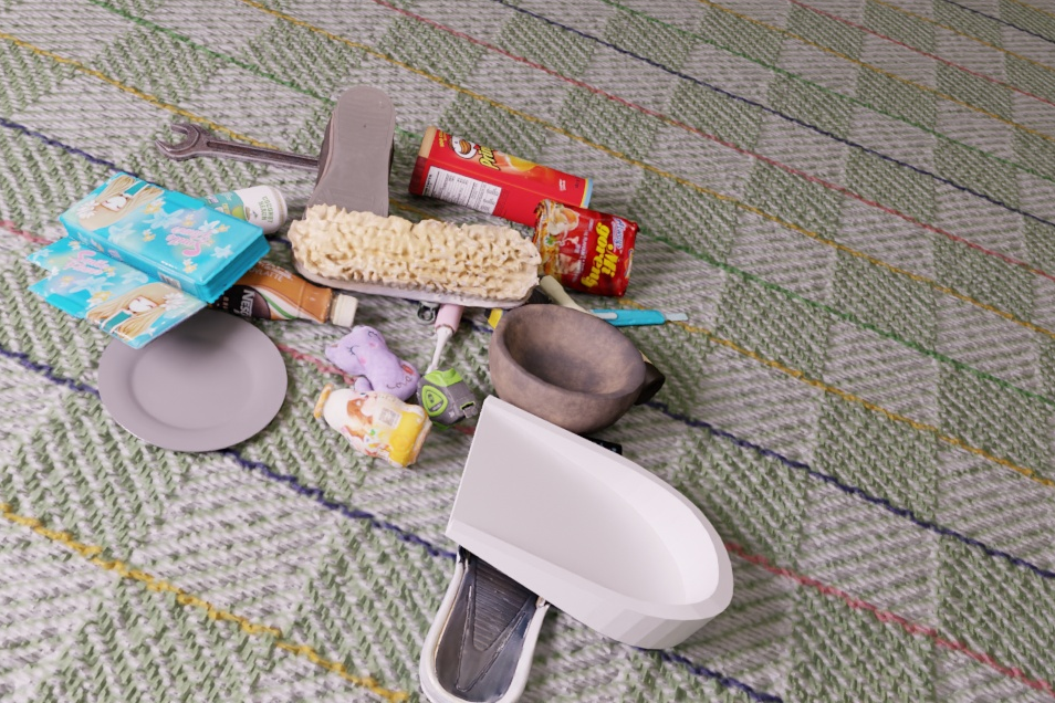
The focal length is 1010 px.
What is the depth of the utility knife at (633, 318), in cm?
119.8
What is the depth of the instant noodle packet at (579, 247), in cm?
120.5
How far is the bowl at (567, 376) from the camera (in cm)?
105.0
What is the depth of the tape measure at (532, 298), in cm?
114.0
